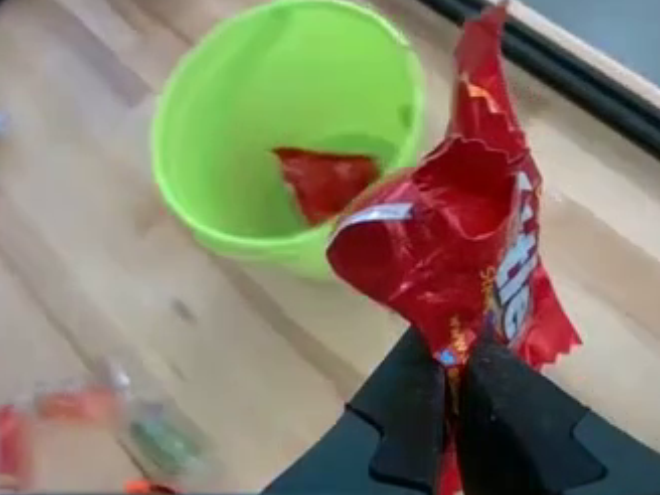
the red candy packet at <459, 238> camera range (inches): 4
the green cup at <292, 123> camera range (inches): 17
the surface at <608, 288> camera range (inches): 14
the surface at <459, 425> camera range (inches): 4
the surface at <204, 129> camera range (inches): 15
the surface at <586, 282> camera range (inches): 15
